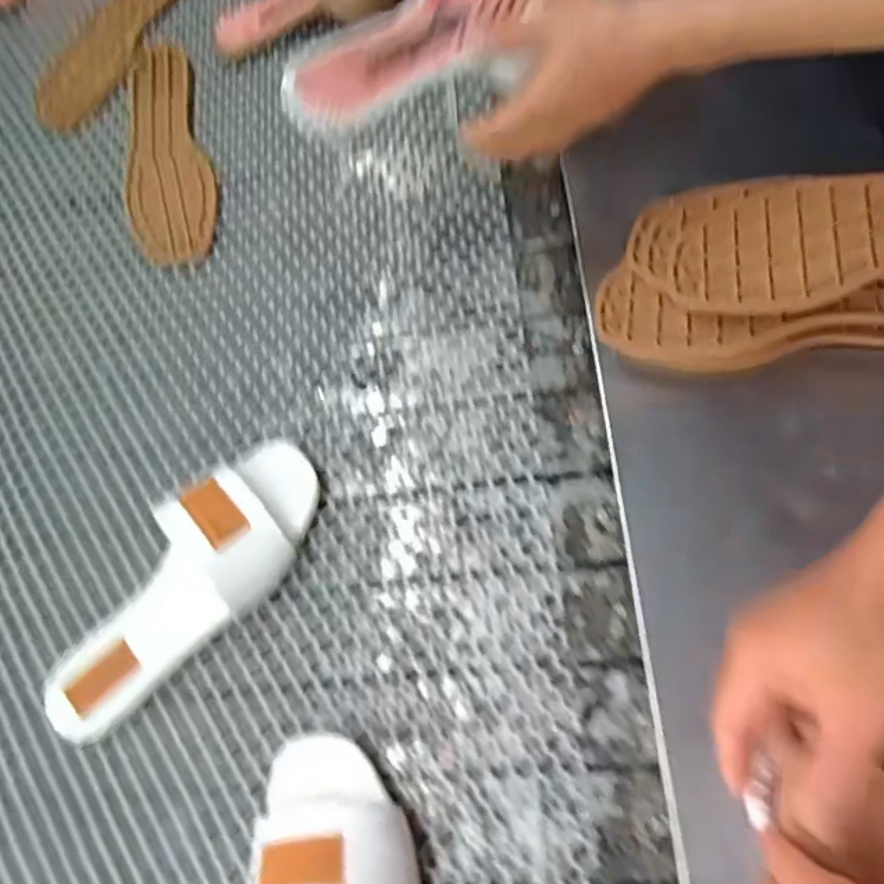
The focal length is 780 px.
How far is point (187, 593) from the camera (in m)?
0.532
